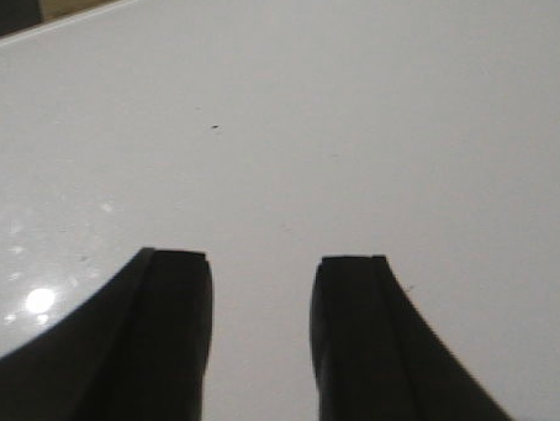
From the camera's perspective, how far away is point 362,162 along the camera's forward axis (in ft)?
1.781

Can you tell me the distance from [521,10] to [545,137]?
0.542ft

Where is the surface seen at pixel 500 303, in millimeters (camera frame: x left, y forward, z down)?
(-174, 492, 72)

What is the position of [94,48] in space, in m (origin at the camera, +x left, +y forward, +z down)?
(0.183, 0.583, -0.159)

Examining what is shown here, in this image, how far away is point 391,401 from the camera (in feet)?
0.263

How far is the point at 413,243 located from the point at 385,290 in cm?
41.5

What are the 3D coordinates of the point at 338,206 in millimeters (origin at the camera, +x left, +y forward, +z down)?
(-50, 522, -3)

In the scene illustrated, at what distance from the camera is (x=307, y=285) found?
1.601ft

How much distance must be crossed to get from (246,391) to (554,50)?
458mm

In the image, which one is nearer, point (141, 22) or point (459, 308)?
point (459, 308)

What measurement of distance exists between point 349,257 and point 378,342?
0.027 m

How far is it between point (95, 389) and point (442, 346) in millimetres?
49

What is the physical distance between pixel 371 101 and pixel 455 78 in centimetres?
9.2

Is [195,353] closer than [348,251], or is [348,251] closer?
[195,353]

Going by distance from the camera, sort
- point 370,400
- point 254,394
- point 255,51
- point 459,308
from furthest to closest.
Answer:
point 255,51 → point 459,308 → point 254,394 → point 370,400

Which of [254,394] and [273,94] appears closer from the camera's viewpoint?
[254,394]

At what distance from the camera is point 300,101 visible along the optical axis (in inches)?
22.45

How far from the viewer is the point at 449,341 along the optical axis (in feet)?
1.562

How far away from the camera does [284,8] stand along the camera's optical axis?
24.58 inches

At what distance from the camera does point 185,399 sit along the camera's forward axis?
81 millimetres

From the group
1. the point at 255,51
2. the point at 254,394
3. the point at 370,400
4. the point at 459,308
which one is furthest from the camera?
the point at 255,51

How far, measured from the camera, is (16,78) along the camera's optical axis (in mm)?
561

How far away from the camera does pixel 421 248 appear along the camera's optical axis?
50.9cm
